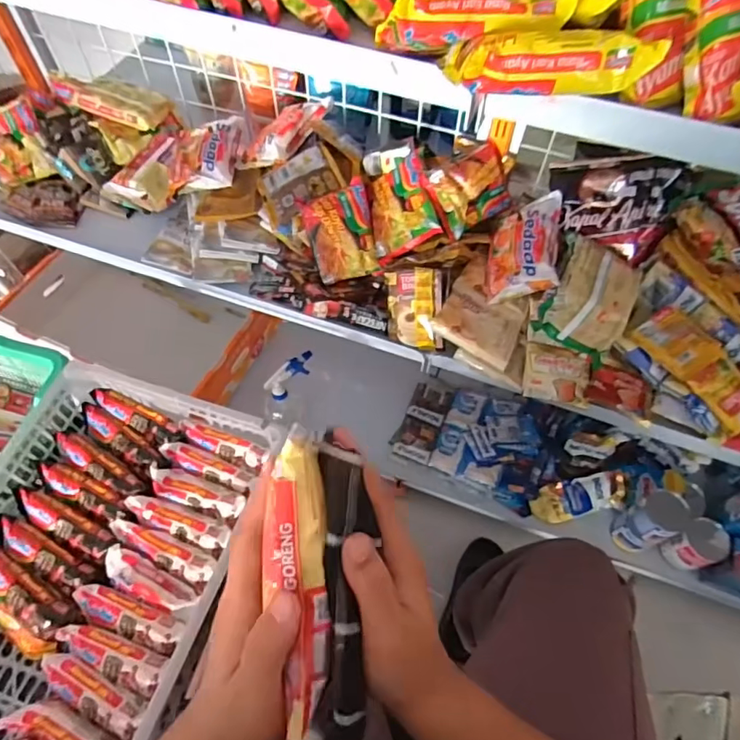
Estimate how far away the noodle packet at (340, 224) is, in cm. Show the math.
Edge pixels: (331, 192), (352, 279)
Real size ~ 12.8 cm
Size in pixels = sqrt((352 - 331)**2 + (279 - 192)**2) = 89 px
Focal length ~ 520 px
Depth = focal length * real size / size in pixels = 520 * 12.8 / 89 = 74.8 cm
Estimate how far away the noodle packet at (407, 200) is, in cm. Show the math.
Edge pixels: (415, 149), (382, 264)
Real size ~ 17.1 cm
Size in pixels = sqrt((415 - 382)**2 + (264 - 149)**2) = 120 px
Depth = focal length * real size / size in pixels = 520 * 17.1 / 120 = 74.1 cm
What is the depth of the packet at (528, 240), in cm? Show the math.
Edge pixels: (558, 191), (489, 302)
Real size ~ 18.2 cm
Size in pixels = sqrt((558 - 489)**2 + (302 - 191)**2) = 131 px
Depth = focal length * real size / size in pixels = 520 * 18.2 / 131 = 72.2 cm
